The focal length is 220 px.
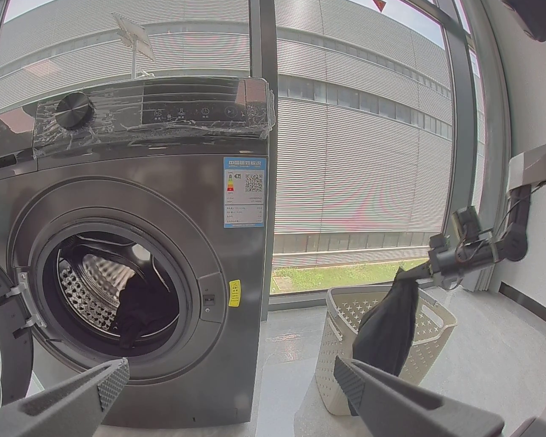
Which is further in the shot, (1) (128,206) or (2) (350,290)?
(2) (350,290)

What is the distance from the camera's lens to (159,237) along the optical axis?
322mm

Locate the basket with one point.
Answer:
[332,358]

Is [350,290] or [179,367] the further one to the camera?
[350,290]

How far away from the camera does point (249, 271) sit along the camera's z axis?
1.225 feet

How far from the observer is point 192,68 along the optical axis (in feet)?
2.717

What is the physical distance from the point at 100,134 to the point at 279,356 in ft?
2.990

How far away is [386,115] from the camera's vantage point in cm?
114.6

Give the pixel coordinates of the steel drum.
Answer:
(92, 282)

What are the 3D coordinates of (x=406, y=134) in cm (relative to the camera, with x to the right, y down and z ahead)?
(79.3, -50.4, 121.6)

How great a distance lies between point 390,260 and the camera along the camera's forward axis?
1.380 m

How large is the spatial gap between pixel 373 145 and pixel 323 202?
42.4 cm

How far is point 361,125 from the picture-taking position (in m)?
1.106

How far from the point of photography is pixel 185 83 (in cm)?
28.8

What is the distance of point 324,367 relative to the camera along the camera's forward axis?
611mm

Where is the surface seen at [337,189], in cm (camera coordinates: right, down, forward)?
(32.5, -14.8, 112.3)

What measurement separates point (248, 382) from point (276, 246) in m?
0.715

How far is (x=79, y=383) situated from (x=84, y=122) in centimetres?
34.6

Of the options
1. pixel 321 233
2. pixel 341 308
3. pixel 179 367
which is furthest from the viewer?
pixel 321 233
